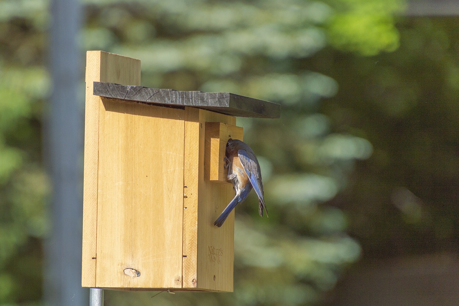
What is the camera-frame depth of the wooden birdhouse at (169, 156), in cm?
908.3
